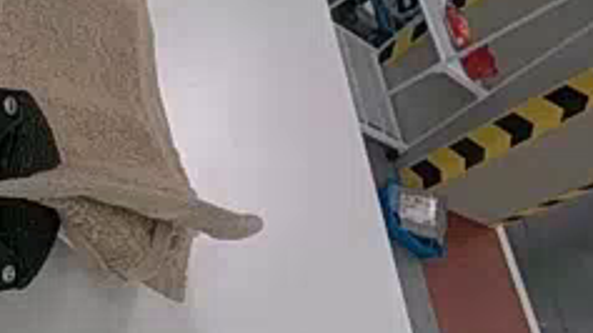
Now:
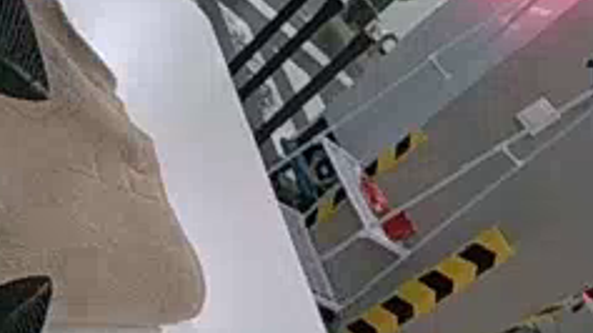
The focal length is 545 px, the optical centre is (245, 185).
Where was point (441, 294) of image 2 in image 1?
[517, 138]
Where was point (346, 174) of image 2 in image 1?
[430, 3]
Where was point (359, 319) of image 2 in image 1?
[423, 159]
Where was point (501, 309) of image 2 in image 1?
[584, 161]
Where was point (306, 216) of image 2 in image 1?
[380, 51]
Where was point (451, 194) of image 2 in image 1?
[549, 28]
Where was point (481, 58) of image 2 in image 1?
out of view
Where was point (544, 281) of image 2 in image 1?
out of view
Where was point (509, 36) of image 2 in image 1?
out of view
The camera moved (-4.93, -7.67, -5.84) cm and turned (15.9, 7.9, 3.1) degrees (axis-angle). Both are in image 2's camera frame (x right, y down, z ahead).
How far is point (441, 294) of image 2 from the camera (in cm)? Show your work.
In image 1: (517, 138)
Lens distortion: small
Without the rotation = (517, 138) rotated by (-15.9, -7.9, -3.1) degrees = (432, 277)
Parallax in y = 277 - 294 = -17 px
Pixels from centre = 277 - 185 = 92 px
Depth = (focal length × move down - pixels from centre × move ahead) / parallax = (545 × (-7.67) - 92 × (-5.84)) / (-17) = (-4180.15 - (-537.28)) / (-17) = -3642.87 / (-17) = 214.3 cm
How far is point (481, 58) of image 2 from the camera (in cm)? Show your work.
In image 1: out of view, so can't triangulate
Depth by eye ≈ 236.8 cm
